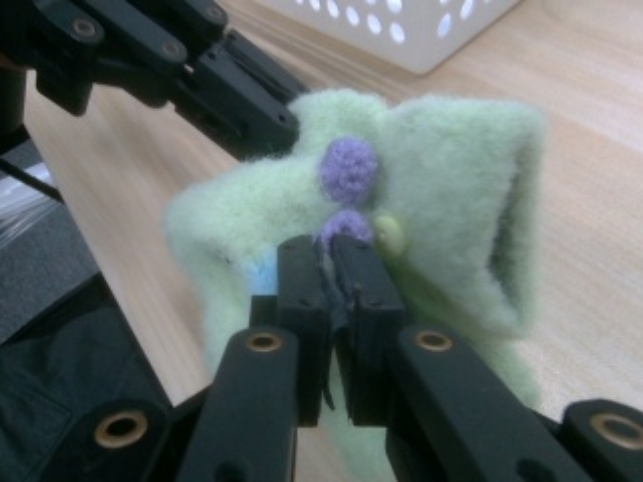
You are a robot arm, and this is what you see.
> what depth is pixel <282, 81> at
approximately 5.5 inches
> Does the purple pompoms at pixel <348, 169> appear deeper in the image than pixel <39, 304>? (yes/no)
no
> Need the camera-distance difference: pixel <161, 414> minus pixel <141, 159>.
approximately -6.9 inches
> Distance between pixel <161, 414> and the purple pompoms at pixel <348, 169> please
approximately 2.6 inches
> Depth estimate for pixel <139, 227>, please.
approximately 7.9 inches
